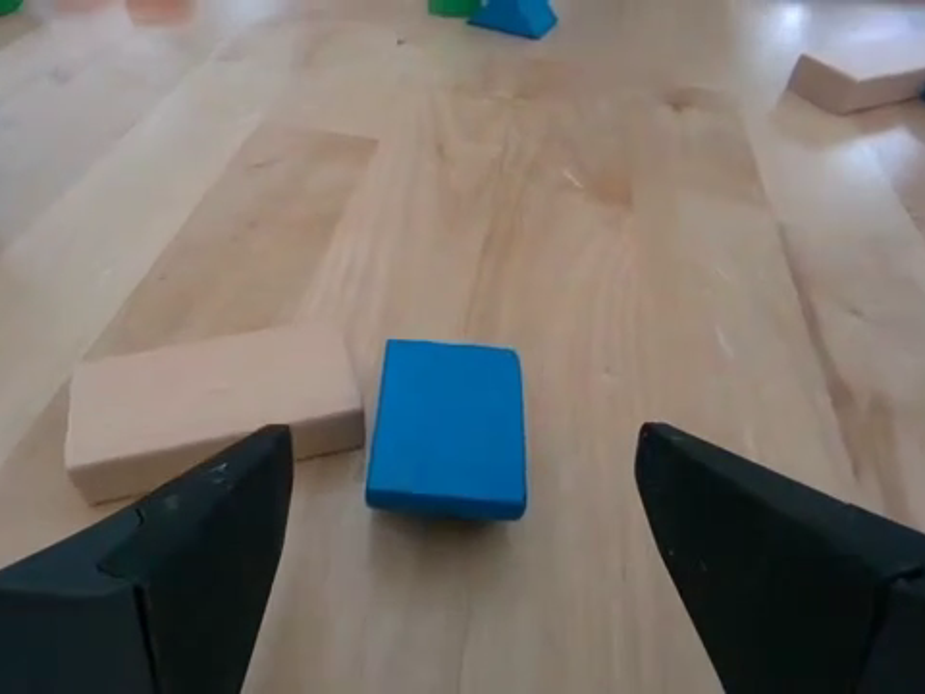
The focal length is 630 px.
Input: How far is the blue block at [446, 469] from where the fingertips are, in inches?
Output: That's about 0.2 inches.
